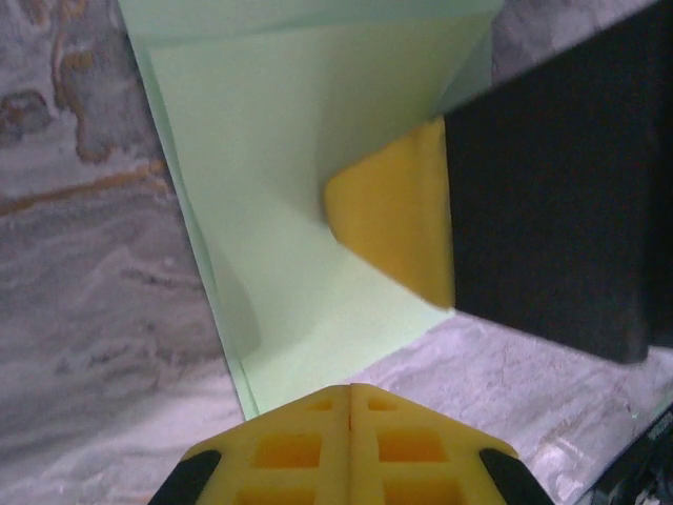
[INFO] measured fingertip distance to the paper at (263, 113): 0.068 meters
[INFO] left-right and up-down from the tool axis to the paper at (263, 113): left 0.019 meters and up 0.061 meters
